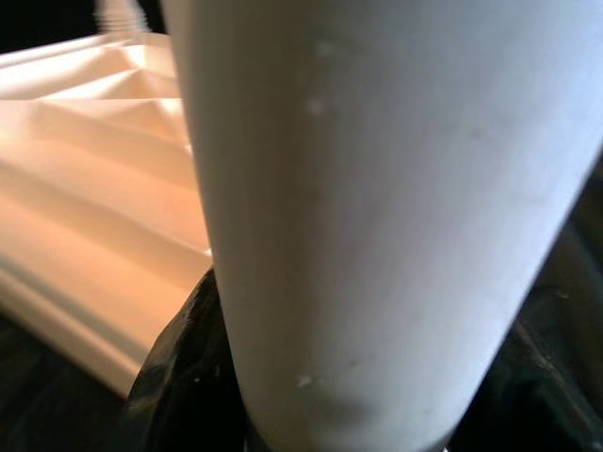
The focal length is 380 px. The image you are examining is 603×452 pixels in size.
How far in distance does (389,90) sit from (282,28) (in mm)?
13

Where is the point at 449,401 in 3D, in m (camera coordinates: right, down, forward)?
(0.022, 0.027, 0.056)

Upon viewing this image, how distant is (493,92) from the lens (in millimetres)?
41

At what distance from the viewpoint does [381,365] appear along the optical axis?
0.051 m

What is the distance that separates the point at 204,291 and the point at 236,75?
0.140 ft

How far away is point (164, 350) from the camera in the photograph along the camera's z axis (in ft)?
0.203

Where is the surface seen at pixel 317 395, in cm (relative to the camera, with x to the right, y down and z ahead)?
(0.2, 2.5, 5.4)

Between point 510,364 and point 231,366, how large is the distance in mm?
43

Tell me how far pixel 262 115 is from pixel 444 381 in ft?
0.144

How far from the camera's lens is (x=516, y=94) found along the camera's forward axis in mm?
42

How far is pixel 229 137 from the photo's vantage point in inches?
1.85

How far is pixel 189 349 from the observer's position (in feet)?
0.197

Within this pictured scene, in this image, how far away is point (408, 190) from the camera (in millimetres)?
46

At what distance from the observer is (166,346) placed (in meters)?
0.063

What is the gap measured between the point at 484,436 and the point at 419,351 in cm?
2.1

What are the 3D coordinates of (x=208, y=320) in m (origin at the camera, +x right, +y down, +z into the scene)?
(-0.016, 0.017, 0.064)

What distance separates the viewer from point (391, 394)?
0.173ft

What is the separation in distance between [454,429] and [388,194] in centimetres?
4.2
